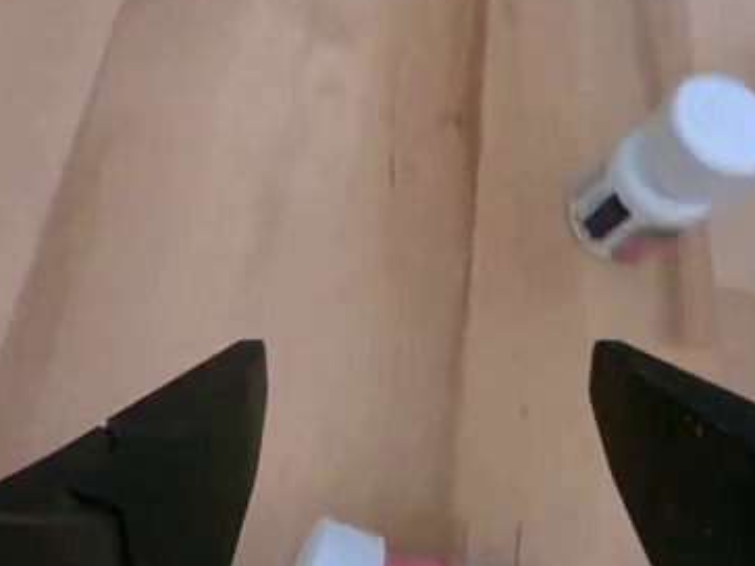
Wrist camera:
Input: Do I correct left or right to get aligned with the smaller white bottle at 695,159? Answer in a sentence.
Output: Relative to the gripper, the smaller white bottle at 695,159 is on the right.
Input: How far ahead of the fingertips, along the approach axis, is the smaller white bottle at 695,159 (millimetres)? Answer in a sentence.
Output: The fingertips would draw level with the smaller white bottle at 695,159 after a forward move of 86 millimetres.
